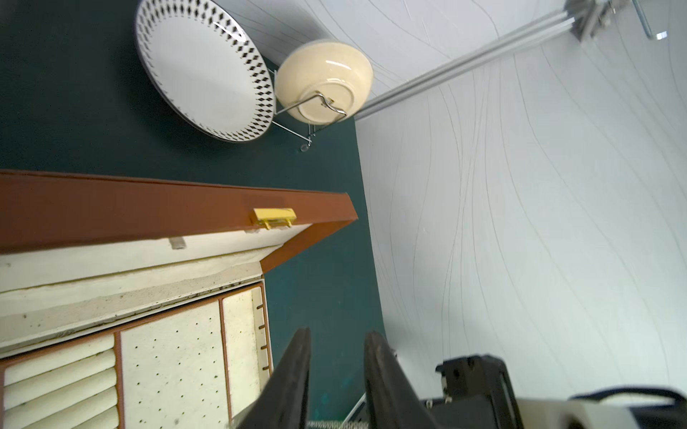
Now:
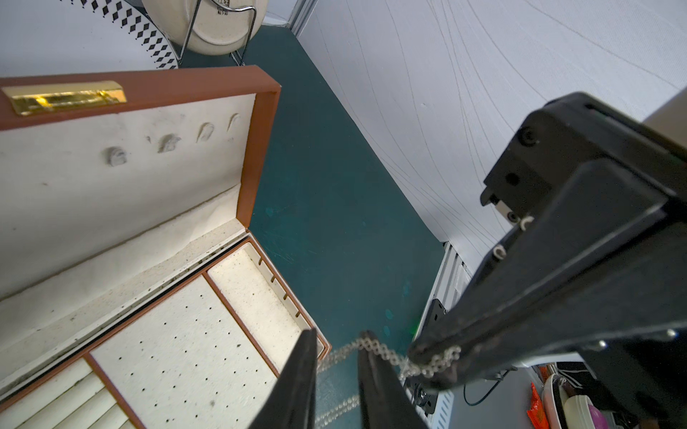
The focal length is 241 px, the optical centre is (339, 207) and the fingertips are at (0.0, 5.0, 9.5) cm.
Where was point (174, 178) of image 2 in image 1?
[258, 237]
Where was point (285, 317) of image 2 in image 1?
[253, 364]
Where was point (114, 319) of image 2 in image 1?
[146, 310]
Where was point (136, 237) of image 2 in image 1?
[204, 259]
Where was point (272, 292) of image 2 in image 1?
[254, 337]
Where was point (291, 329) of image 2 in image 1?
[253, 378]
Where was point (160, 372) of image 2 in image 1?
[155, 374]
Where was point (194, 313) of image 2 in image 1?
[199, 332]
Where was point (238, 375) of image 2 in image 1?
[203, 405]
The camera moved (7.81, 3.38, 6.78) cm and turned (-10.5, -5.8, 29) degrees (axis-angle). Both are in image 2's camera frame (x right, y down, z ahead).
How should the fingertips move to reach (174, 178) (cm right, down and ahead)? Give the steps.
Same point in image 1: (258, 237)
Lens distortion: small
With the camera's turn undone = (258, 237) rotated by (10.5, 5.8, -29) degrees = (297, 222)
Shift in x = 297 - 174 = 123 px
Pixels from centre = 297 - 339 = -42 px
Depth = (focal length * move right - pixels from centre * move ahead) / shift = (241 * 7.81 - (-42) * 6.78) / 123 = (1882.21 - (-284.76)) / 123 = 2166.97 / 123 = 17.6 cm
Right of the camera = (x - centre x) * depth / focal length = (174 - 339) * 17.6 / 241 = -12.0 cm
Down from the camera = (y - centre y) * depth / focal length = (178 - 207) * 17.6 / 241 = -2.1 cm
Offset = (right, down, depth) - fingertips = (-12.0, -2.1, 17.6) - (0.0, 5.0, 9.5) = (-12.0, -7.1, 8.1) cm
Would closing now pinch that exact spot? no
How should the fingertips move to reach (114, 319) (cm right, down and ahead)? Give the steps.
Same point in image 1: (146, 310)
Lens distortion: small
With the camera's turn undone = (146, 310) rotated by (10.5, 5.8, -29) degrees = (248, 321)
Shift in x = 248 - 114 = 134 px
Pixels from centre = 248 - 339 = -91 px
Depth = (focal length * move right - pixels from centre * move ahead) / shift = (241 * 7.81 - (-91) * 6.78) / 134 = (1882.21 - (-616.98)) / 134 = 2499.19 / 134 = 18.7 cm
Right of the camera ~ -17.5 cm
Down from the camera ~ 8.2 cm
Offset = (right, down, depth) - fingertips = (-17.5, 8.2, 18.7) - (0.0, 5.0, 9.5) = (-17.5, 3.2, 9.2) cm
Would closing now pinch that exact spot? no
